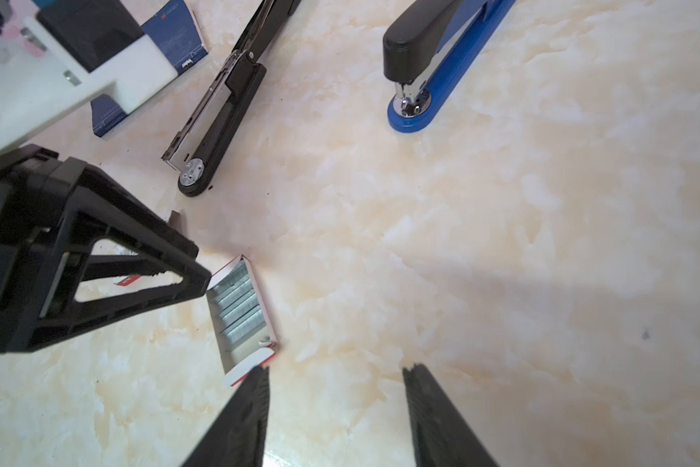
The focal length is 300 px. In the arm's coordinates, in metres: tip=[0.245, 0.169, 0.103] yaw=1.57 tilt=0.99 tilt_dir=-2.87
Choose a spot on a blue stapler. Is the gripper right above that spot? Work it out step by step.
Blue stapler: pixel (435, 40)
Going straight down, the gripper lands at: (395, 377)
Error right in the image ≈ 0.054 m
Error up in the image ≈ 0.178 m
Image right, in the arm's axes = (cos(yaw), sin(yaw)) = (cos(1.57), sin(1.57)) = (0.001, 1.000)
Image up, in the arm's axes = (-sin(yaw), cos(yaw)) = (-1.000, 0.001)
Move = error right × image right + error up × image up = 0.054 × (0.001, 1.000) + 0.178 × (-1.000, 0.001) = (-0.178, 0.054) m
Target = tip + move = (0.245, 0.169) + (-0.178, 0.054) = (0.067, 0.223) m
Length of the move = √((-0.178)² + 0.054²) = 0.186 m
Lined up (within 0.02 m)? 0.186 ≥ 0.02, so no
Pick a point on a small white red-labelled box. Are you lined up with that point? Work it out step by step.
Small white red-labelled box: pixel (237, 309)
Going straight down, the gripper lands at: (395, 377)
Error right in the image ≈ -0.116 m
Error up in the image ≈ 0.044 m
Image right, in the arm's axes = (cos(yaw), sin(yaw)) = (cos(1.57), sin(1.57)) = (0.001, 1.000)
Image up, in the arm's axes = (-sin(yaw), cos(yaw)) = (-1.000, 0.001)
Move = error right × image right + error up × image up = -0.116 × (0.001, 1.000) + 0.044 × (-1.000, 0.001) = (-0.044, -0.116) m
Target = tip + move = (0.245, 0.169) + (-0.044, -0.116) = (0.201, 0.053) m
Length of the move = √((-0.044)² + (-0.116)²) = 0.124 m
Lined up (within 0.02 m)? 0.124 ≥ 0.02, so no
